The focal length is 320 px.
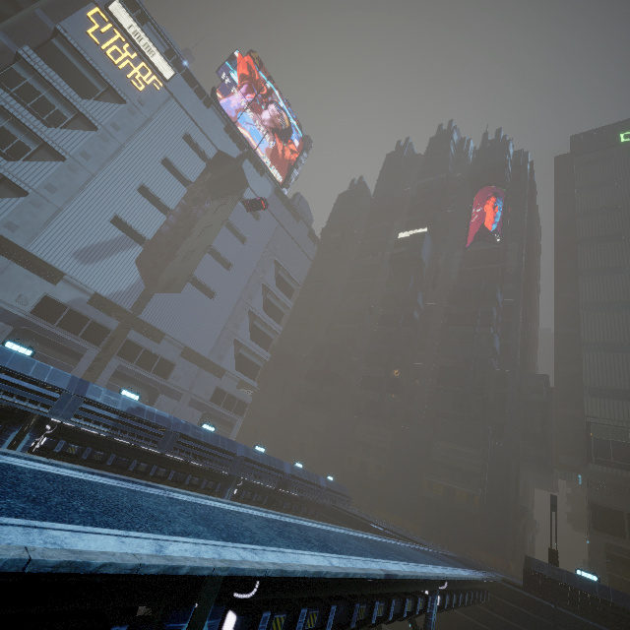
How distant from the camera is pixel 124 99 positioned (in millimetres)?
41750

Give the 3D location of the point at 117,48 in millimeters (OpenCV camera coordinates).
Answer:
(-25630, -34579, 40906)

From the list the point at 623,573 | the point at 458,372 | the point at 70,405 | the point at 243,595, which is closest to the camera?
the point at 243,595

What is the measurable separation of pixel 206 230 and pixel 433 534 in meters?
57.3

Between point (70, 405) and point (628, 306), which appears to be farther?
point (628, 306)

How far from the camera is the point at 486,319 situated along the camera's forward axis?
45.9 m

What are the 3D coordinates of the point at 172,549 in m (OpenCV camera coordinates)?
(-2.20, 3.63, 4.87)

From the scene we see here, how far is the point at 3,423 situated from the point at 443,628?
30587 mm

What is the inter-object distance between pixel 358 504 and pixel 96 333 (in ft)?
135

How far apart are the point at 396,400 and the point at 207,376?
97.7 ft

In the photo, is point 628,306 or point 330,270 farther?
point 330,270

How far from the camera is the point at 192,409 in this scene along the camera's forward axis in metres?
48.1

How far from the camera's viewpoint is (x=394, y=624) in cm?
2409

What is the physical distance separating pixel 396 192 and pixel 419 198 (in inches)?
360

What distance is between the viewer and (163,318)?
147 feet

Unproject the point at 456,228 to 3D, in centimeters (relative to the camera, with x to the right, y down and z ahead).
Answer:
(2842, -1733, 6338)

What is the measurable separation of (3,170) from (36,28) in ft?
64.1

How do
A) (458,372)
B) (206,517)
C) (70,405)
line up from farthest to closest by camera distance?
(458,372) > (70,405) > (206,517)

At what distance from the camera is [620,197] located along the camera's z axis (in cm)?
4844

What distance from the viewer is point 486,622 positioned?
21406mm

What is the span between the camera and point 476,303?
47.6 meters

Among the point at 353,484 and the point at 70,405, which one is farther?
the point at 353,484

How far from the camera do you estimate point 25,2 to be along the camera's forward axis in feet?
148
